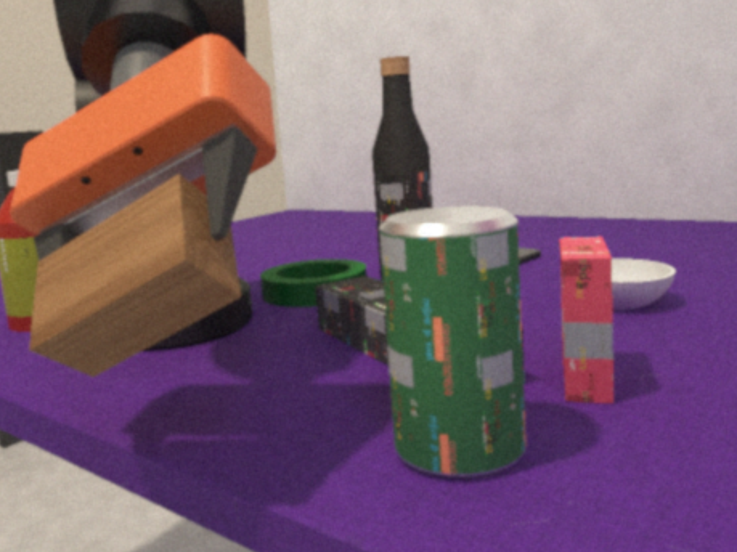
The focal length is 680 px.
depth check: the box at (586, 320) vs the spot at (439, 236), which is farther box at (586, 320)
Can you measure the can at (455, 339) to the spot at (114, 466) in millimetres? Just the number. 221
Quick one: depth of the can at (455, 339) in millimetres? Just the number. 308
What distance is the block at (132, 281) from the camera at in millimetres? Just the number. 282
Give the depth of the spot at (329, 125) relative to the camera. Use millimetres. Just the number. 1309
